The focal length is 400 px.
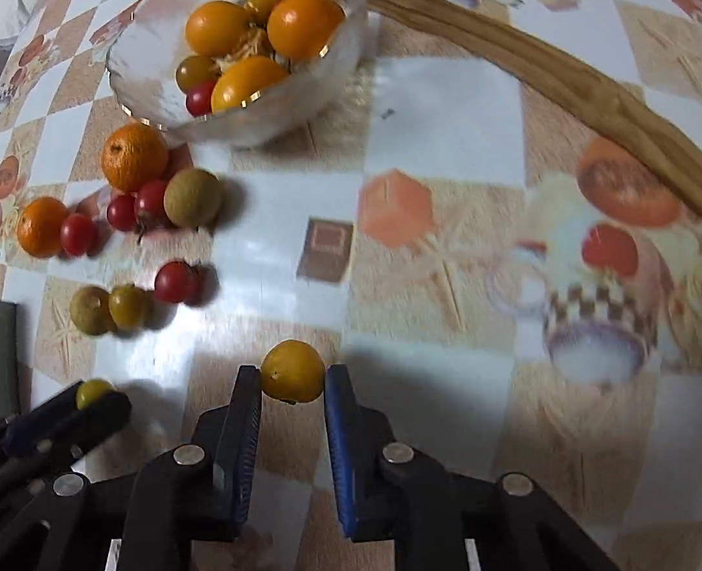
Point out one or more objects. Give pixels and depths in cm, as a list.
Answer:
- small yellow tomato [292, 371]: 12.0 cm
- long curved wooden stick [592, 96]: 13.1 cm

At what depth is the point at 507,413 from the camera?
133 millimetres

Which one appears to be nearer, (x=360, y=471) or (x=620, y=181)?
(x=360, y=471)

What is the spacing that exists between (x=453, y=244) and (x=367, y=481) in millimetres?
99

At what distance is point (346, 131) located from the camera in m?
0.164

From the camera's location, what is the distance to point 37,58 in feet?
0.859

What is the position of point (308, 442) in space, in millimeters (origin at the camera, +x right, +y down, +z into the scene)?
(-15, 62, 148)

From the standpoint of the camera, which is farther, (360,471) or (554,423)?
(554,423)

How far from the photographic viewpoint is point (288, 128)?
0.491 ft

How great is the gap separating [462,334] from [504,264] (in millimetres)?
30

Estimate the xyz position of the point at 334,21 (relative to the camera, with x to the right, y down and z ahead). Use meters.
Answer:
(-0.003, -0.112, 0.143)

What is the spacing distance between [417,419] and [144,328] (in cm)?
13.3

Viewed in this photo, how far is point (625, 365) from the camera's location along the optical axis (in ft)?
0.407

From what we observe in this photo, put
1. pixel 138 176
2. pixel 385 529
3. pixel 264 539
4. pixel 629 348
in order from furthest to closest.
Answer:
pixel 138 176 > pixel 264 539 > pixel 629 348 > pixel 385 529

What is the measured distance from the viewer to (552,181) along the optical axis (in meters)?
0.140

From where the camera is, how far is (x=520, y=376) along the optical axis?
0.134m

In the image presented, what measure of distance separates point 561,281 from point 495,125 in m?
0.068

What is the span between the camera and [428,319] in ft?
0.476
